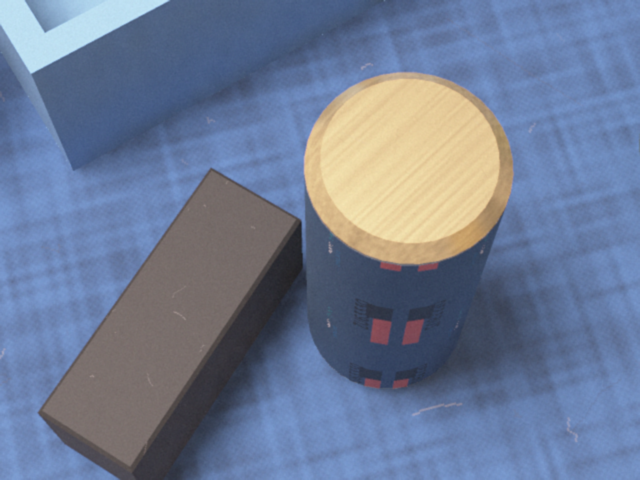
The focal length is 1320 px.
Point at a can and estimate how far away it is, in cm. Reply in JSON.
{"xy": [399, 223], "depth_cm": 32.3}
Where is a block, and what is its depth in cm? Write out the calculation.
Pixel: (177, 331)
Endpoints: (90, 460), (264, 198)
Size in the image = sqrt((264 - 90)^2 + (460 - 198)^2) = 315 px
Real size: about 10.1 cm
Distance from the camera = focal length * real size / size in the image = 1320 * 10.1 / 315 = 42.3 cm
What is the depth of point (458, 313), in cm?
38.6
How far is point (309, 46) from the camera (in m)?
0.49
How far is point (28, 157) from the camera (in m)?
0.48
